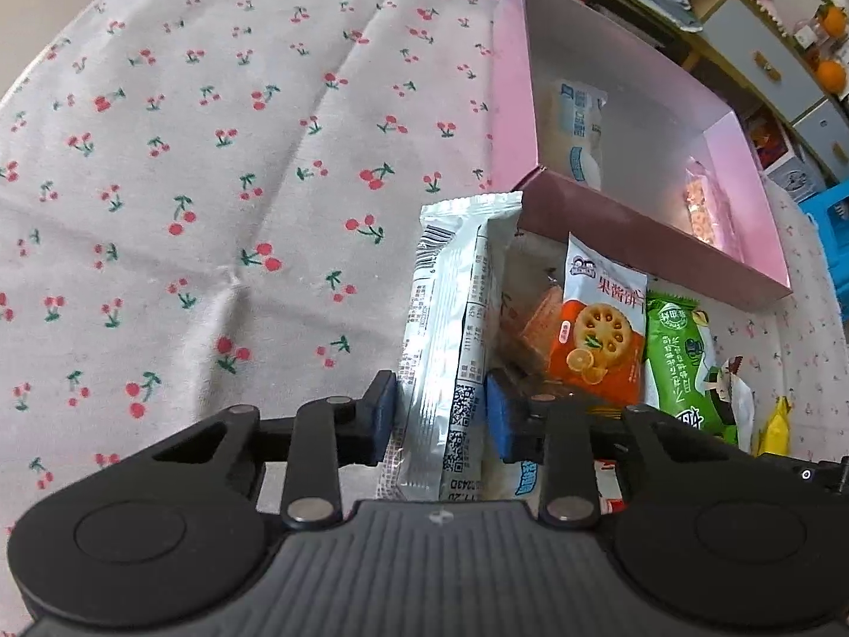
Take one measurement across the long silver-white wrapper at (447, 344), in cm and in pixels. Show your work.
Physical span ≈ 3.1 cm
Opposite edges: (403, 338), (494, 351)
Span in the image = √((494 - 403)² + (351 - 338)²) = 92 px
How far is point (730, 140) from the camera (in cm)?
33.6
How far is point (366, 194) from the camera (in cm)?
19.8
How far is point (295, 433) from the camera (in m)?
0.082
